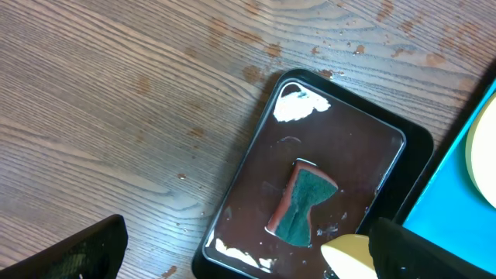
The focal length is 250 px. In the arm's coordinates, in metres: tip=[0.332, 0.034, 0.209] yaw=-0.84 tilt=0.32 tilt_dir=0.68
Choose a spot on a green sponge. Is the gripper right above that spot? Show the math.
Green sponge: at (302, 204)
Spot straight below the gripper: (245, 143)
Error right in the picture ≈ 0.067 m
Error up in the picture ≈ -0.069 m
Picture right, in the arm's axes = (cos(yaw), sin(yaw)) = (cos(-0.84), sin(-0.84)) = (0.667, -0.745)
Picture up, in the arm's axes = (-sin(yaw), cos(yaw)) = (0.745, 0.667)
Move = error right * picture right + error up * picture up = 0.067 * (0.667, -0.745) + (-0.069) * (0.745, 0.667) = (-0.007, -0.096) m
New position = tip + move = (0.332, 0.034) + (-0.007, -0.096) = (0.325, -0.062) m
Distance to move = sqrt((-0.007)^2 + (-0.096)^2) = 0.096 m
Lined up (within 0.02 m)? 0.096 >= 0.02, so no
